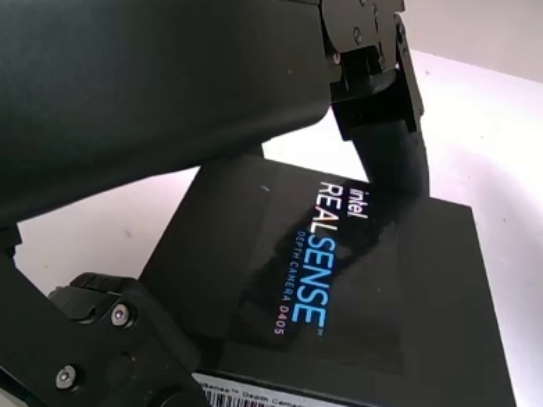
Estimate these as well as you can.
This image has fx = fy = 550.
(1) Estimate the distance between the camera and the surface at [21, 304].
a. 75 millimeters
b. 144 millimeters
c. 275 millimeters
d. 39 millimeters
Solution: a
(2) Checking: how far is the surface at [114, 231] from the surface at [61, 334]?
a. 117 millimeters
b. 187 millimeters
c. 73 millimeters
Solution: b
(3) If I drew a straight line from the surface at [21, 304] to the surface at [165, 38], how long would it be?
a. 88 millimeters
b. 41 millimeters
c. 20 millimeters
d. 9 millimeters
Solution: b
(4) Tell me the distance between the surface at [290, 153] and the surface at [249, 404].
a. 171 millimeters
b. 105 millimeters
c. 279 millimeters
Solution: c
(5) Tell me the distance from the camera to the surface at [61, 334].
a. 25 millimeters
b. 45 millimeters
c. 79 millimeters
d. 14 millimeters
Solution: c
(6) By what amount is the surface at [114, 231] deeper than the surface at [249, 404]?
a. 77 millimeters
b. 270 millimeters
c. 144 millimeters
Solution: c
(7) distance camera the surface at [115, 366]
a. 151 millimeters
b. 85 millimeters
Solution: b
